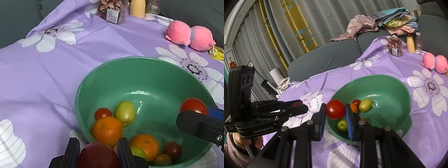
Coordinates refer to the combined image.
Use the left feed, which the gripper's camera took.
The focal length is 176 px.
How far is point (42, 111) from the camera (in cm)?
27.2
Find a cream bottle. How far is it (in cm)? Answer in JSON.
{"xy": [138, 3], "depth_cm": 66.8}
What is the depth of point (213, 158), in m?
0.244
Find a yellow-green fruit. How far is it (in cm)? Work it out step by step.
Position in the image: (124, 112)
Edge pixels: (118, 103), (133, 120)
Size in pixels = √((133 - 118)² + (120 - 103)²) = 23 px
Real size ≈ 3.6 cm
Depth = focal length × real size / size in pixels = 176 × 3.6 / 23 = 27.5 cm
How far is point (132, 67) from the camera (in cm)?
30.7
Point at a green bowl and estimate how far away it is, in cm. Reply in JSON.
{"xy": [145, 73], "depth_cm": 31.4}
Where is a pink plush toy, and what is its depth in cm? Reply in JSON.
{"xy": [189, 35], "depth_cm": 51.3}
